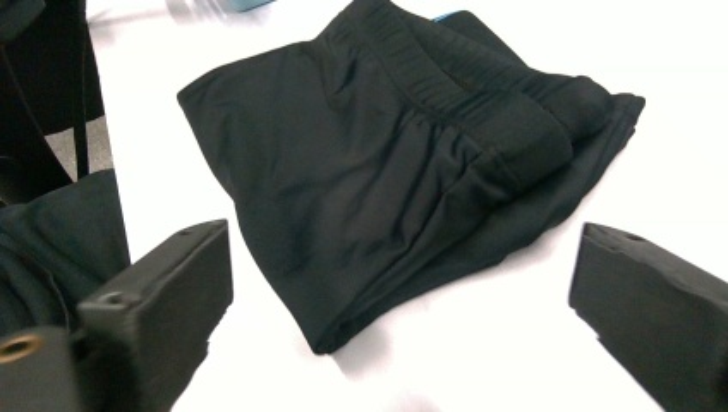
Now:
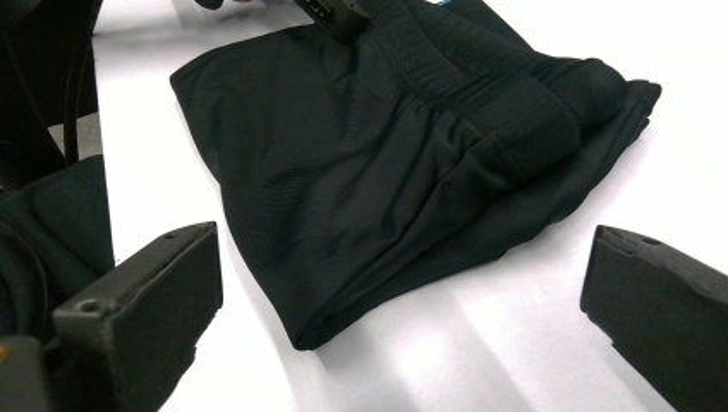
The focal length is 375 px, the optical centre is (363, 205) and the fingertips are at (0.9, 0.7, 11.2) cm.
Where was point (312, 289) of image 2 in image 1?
[329, 299]
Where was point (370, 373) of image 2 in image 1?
[384, 373]
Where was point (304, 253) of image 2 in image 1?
[319, 264]
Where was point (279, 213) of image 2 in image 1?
[292, 226]
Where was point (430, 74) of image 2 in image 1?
[429, 89]
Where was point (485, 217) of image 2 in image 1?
[486, 225]
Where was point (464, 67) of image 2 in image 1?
[461, 81]
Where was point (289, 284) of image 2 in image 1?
[306, 294]
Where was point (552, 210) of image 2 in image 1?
[548, 216]
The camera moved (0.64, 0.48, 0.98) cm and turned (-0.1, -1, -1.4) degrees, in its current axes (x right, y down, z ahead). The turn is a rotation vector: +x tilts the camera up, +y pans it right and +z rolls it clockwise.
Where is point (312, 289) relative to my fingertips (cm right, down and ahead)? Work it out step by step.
In image 1: (329, 299)
Lens distortion: small
Without the rotation = (329, 299) rotated by (0.1, 1, 1.4) degrees = (333, 297)
Shift in x = 333 - 312 = 21 px
Pixels from centre = 333 - 363 = -30 px
Depth = (focal length * move right - pixels from centre * move ahead) / shift = (375 * 0.64 - (-30) * 0.98) / 21 = (240 - (-29.4)) / 21 = 269.4 / 21 = 12.8 cm
Right of the camera = (x - centre x) * depth / focal length = (312 - 363) * 12.8 / 375 = -1.7 cm
Down from the camera = (y - centre y) * depth / focal length = (289 - 205) * 12.8 / 375 = 2.9 cm
From the fingertips = (right, down, depth) - fingertips = (-1.7, 2.9, 12.8) - (0.9, 0.7, 11.2) = (-2.6, 2.2, 1.6) cm
Between the fingers? no
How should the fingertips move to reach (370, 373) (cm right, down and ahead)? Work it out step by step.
In image 1: (384, 373)
Lens distortion: small
Without the rotation = (384, 373) rotated by (0.1, 1, 1.4) degrees = (386, 373)
Shift in x = 386 - 370 = 16 px
Pixels from centre = 386 - 363 = 23 px
Depth = (focal length * move right - pixels from centre * move ahead) / shift = (375 * 0.64 - 23 * 0.98) / 16 = (240 - 22.54) / 16 = 217.46 / 16 = 13.6 cm
Right of the camera = (x - centre x) * depth / focal length = (370 - 363) * 13.6 / 375 = 0.3 cm
Down from the camera = (y - centre y) * depth / focal length = (373 - 205) * 13.6 / 375 = 6.1 cm
From the fingertips = (right, down, depth) - fingertips = (0.3, 6.1, 13.6) - (0.9, 0.7, 11.2) = (-0.6, 5.4, 2.4) cm
Between the fingers? no
